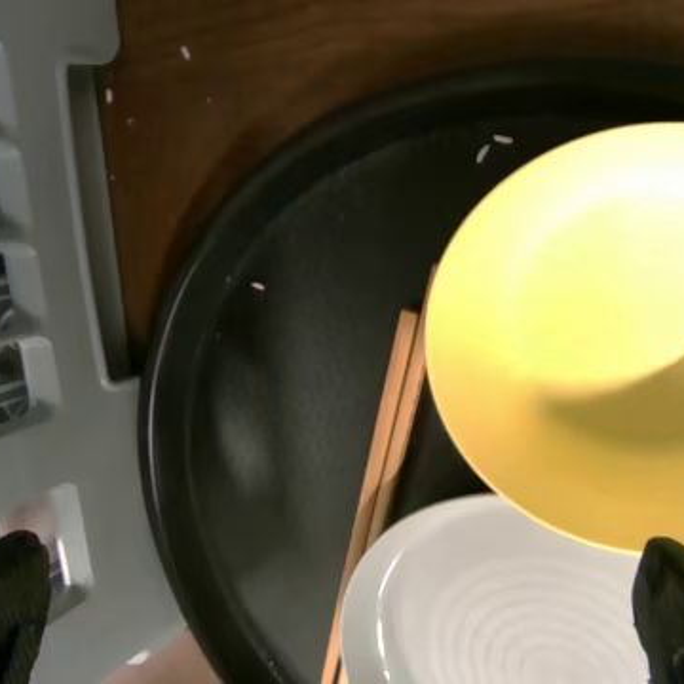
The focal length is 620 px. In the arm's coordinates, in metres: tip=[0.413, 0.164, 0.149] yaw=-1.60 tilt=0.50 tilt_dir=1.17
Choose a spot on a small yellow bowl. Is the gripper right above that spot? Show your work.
Small yellow bowl: at (675, 329)
Going straight down, the gripper lands at: (525, 348)
Gap right in the picture ≈ 0.046 m
Gap up in the picture ≈ 0.011 m
Picture right, in the arm's axes = (cos(yaw), sin(yaw)) = (cos(-1.60), sin(-1.60)) = (-0.029, -1.000)
Picture up, in the arm's axes = (-sin(yaw), cos(yaw)) = (1.000, -0.029)
Move = gap right × picture right + gap up × picture up = 0.046 × (-0.029, -1.000) + 0.011 × (1.000, -0.029) = (0.010, -0.046) m
New position = tip + move = (0.413, 0.164) + (0.010, -0.046) = (0.423, 0.118) m
Length of the move = √(0.010² + (-0.046)²) = 0.047 m
Lined up (within 0.02 m)? 0.047 ≥ 0.02, so no
